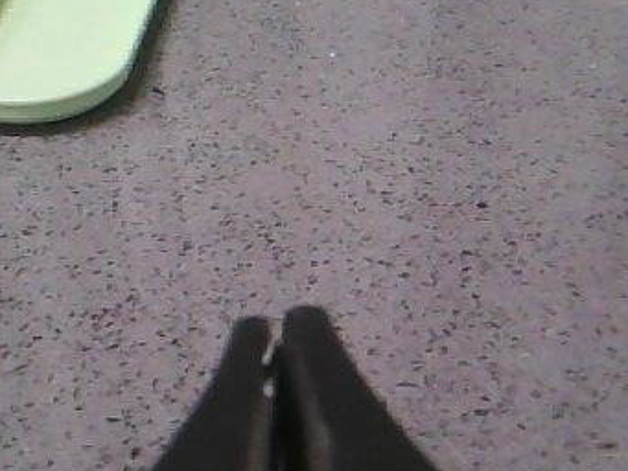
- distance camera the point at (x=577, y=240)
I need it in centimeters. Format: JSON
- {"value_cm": 27}
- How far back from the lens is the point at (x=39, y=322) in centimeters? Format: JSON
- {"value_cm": 23}
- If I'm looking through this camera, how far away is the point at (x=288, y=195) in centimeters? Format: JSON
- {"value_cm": 28}
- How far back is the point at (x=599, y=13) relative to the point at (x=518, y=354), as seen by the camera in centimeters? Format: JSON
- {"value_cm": 16}
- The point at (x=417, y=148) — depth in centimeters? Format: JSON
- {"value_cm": 31}
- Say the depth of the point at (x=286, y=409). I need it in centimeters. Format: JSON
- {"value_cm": 9}
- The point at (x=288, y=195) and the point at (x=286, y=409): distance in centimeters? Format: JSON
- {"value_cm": 19}
